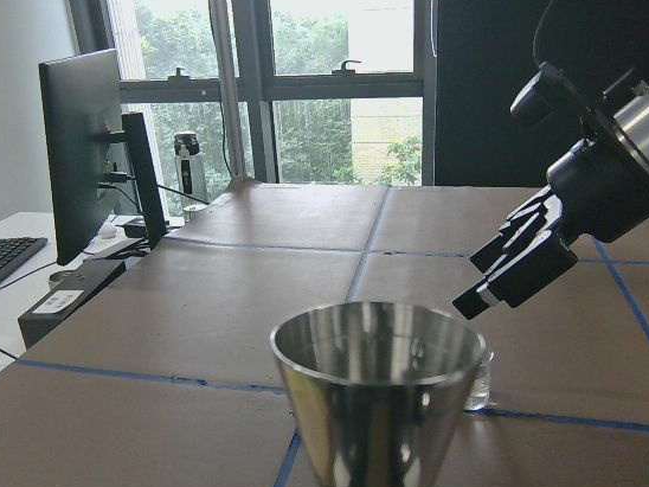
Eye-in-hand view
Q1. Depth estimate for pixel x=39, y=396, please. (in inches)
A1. About 25in.

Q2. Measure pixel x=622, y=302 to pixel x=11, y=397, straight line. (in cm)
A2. About 80cm.

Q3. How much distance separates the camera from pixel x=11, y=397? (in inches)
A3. About 25in.

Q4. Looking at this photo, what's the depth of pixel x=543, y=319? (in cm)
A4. About 74cm.

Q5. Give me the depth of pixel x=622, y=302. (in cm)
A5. About 77cm.

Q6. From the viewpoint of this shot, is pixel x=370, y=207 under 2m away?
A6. Yes.

